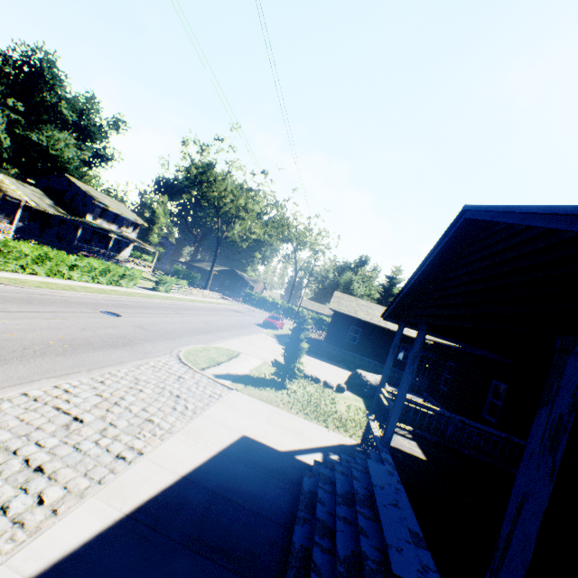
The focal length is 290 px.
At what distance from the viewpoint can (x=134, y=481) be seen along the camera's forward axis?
5.10 meters

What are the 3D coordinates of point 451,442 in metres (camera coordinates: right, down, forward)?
(7.86, 7.42, 14.01)

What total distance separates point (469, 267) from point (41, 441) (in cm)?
877

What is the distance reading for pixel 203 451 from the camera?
21.8 feet

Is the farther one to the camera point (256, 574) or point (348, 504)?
point (348, 504)

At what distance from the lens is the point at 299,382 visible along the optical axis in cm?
1515

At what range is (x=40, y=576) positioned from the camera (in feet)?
10.9

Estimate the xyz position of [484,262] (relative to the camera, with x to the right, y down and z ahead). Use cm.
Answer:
(360, -49, 532)

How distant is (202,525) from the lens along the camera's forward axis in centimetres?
471

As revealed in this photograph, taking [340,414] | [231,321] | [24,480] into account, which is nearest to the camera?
[24,480]

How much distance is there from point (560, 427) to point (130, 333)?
48.1 feet

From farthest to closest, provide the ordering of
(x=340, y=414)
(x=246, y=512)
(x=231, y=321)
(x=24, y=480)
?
(x=231, y=321) → (x=340, y=414) → (x=246, y=512) → (x=24, y=480)

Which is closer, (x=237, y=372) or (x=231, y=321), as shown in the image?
(x=237, y=372)

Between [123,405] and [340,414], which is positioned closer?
[123,405]

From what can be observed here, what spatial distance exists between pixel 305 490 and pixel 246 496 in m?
1.24

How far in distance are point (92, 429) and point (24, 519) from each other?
2.23 m

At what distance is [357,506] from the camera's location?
5074 mm

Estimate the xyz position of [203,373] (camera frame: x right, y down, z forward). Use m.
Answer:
(-3.35, 3.31, 11.34)

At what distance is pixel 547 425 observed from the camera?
282 centimetres

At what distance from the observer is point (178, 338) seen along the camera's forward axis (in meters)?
15.6

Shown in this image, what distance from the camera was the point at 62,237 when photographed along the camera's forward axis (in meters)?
37.6

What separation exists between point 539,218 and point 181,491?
6.79 metres

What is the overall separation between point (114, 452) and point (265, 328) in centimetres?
2727
